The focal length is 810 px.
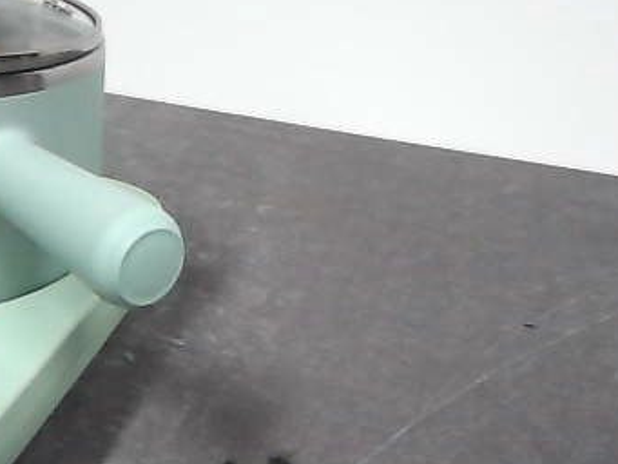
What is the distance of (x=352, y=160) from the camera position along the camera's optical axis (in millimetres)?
673

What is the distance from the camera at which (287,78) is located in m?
0.729

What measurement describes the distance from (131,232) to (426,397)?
0.203 meters

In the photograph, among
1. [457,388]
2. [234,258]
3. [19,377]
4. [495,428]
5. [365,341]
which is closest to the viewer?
[19,377]

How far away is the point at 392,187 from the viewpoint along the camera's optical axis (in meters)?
0.628

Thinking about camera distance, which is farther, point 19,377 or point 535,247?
point 535,247

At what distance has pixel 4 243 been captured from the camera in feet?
0.959

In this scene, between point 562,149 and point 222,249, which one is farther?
point 562,149

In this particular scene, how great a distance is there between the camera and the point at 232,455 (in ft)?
1.068

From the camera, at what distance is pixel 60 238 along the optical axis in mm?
237

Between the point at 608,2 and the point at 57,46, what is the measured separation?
511 mm

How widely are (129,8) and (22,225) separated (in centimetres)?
50.7

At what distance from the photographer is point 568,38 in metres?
0.687

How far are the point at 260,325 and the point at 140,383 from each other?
82 millimetres

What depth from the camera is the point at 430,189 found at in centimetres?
63.4

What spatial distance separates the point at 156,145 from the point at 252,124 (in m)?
0.110

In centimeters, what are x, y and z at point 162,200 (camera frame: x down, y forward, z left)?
(-2.2, 55.0, 9.9)

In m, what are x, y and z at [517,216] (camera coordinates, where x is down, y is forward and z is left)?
(-0.010, 0.606, -0.150)

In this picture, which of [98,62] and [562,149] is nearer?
[98,62]

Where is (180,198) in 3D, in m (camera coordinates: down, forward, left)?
(-0.023, 0.558, 0.088)

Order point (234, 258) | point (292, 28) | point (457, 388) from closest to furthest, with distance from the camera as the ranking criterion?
point (457, 388) < point (234, 258) < point (292, 28)

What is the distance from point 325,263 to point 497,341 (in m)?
0.113

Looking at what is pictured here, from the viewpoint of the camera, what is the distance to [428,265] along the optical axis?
1.683 feet
